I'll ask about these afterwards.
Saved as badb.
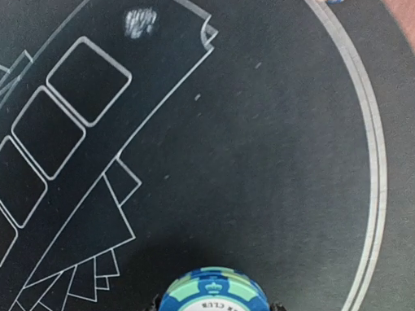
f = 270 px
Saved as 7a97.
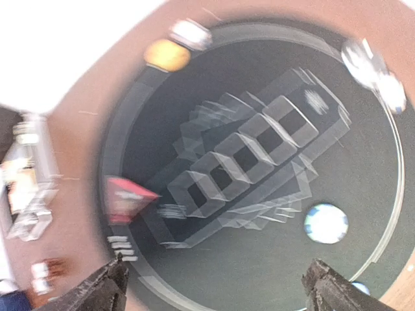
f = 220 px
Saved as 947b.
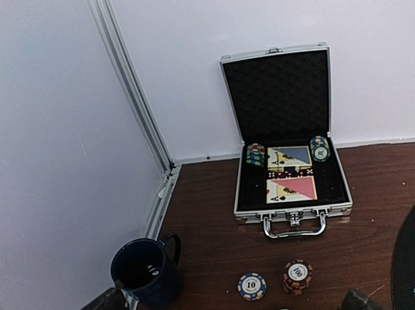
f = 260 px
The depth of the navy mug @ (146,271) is 0.392 meters.
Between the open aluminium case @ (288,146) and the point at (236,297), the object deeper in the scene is the open aluminium case @ (288,146).
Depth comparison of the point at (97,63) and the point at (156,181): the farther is the point at (156,181).
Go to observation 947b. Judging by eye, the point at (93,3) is 0.445 meters from the camera.
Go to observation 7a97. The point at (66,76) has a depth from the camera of 0.398 meters.
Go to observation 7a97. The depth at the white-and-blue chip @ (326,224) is 0.218 meters.
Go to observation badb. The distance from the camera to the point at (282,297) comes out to 0.113 meters.
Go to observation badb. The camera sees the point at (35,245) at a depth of 0.124 meters.
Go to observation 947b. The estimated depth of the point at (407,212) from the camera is 0.355 meters.
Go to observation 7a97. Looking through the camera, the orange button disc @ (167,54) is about 0.336 meters away.
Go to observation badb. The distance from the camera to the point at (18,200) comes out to 0.127 meters.
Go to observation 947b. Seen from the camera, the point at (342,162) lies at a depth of 0.508 meters.
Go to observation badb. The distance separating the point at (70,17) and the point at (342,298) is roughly 0.217 meters.
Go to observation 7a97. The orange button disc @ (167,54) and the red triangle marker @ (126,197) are 0.243 meters apart.
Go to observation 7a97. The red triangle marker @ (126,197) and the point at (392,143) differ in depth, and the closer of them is the point at (392,143).
